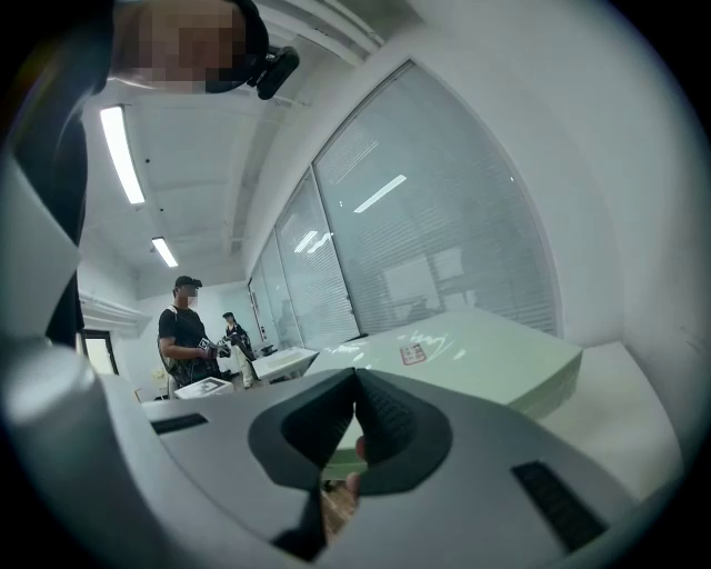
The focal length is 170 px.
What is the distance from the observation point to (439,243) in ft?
2.24

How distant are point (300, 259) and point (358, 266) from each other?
2.534 ft

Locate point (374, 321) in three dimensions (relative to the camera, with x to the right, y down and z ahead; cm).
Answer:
(10.9, 23.1, 103.8)

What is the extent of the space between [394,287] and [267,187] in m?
2.26

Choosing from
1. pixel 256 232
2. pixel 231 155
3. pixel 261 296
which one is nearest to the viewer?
pixel 231 155

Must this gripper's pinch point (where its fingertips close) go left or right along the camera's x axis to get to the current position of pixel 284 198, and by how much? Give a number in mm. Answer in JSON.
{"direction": "left", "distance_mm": 778}

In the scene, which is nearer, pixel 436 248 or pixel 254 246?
pixel 436 248

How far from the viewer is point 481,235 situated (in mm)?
556

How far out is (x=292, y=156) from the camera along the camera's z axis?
139.4 cm

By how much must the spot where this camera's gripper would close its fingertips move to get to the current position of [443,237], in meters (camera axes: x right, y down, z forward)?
(0.379, -0.259, 0.557)

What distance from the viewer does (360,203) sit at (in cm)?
94.7

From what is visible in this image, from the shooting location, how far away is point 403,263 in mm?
827

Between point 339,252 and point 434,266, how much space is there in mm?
664

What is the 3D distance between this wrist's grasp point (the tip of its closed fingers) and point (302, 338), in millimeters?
1974

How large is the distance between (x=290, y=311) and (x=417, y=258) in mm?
1708

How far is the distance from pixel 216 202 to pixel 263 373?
3.04 metres

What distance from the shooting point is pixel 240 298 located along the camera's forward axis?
140.84 inches

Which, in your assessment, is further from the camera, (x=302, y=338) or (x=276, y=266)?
(x=276, y=266)

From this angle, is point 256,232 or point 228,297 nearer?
point 256,232

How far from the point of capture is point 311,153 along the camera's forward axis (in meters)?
1.18

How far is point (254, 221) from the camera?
252.8cm

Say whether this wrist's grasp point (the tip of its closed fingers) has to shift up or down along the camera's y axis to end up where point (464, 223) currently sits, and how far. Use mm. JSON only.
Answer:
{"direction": "up", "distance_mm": 301}

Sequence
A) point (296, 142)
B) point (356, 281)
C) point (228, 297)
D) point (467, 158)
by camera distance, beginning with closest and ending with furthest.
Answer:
point (467, 158) → point (356, 281) → point (296, 142) → point (228, 297)

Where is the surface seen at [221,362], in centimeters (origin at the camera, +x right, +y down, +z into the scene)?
(-312.8, 179.2, 303.5)

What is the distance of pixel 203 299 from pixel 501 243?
496.9 centimetres

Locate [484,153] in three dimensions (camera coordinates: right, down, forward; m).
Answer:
(0.499, -0.515, 0.462)

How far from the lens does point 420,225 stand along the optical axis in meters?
0.72
